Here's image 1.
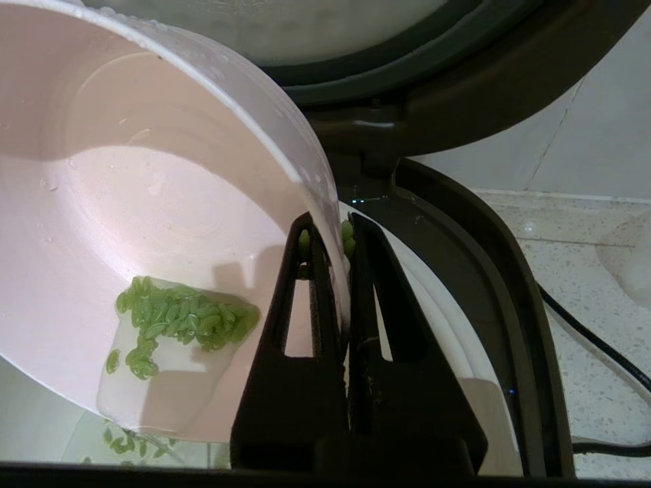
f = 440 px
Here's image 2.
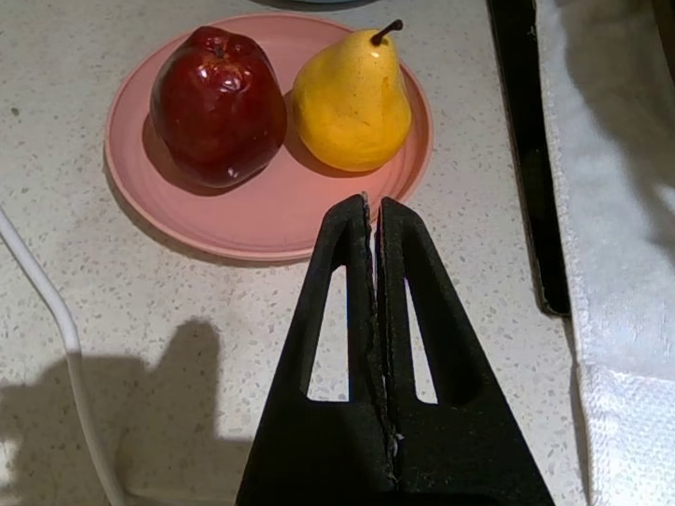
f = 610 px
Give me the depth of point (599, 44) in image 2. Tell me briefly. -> It's 17.8 inches away.
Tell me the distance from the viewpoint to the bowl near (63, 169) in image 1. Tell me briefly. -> It's 6.6 inches away.
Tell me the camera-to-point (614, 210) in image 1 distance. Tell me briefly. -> It's roughly 15.2 inches from the lens.
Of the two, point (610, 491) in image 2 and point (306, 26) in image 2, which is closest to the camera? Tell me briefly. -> Closer: point (610, 491) in image 2
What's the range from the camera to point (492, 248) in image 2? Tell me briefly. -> Its depth is about 14.6 inches.
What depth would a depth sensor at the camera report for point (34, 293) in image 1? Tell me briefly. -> About 6.7 inches.
